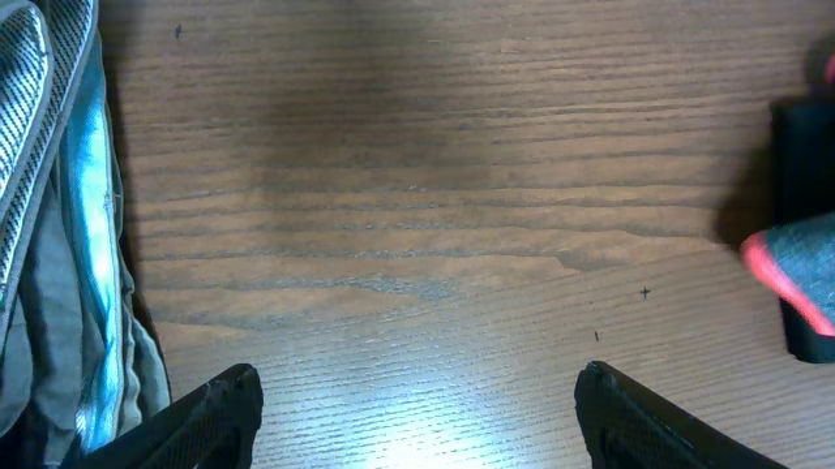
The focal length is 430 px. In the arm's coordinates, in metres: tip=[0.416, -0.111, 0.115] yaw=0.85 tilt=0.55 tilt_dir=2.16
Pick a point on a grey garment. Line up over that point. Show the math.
Grey garment: at (47, 291)
Spot straight below the gripper: (379, 317)
Gap right in the picture ≈ -0.132 m
Gap up in the picture ≈ 0.014 m
Picture right, in the arm's axes = (cos(yaw), sin(yaw)) = (cos(0.85), sin(0.85)) = (0.660, 0.751)
Picture up, in the arm's axes = (-sin(yaw), cos(yaw)) = (-0.751, 0.660)
Move = gap right · picture right + gap up · picture up = -0.132 · (0.660, 0.751) + 0.014 · (-0.751, 0.660) = (-0.098, -0.090) m
Target = tip + move = (0.416, -0.111) + (-0.098, -0.090) = (0.318, -0.201) m
Length of the move = √((-0.098)² + (-0.090)²) = 0.133 m
Already lined up (within 0.02 m)? 0.133 ≥ 0.02, so no
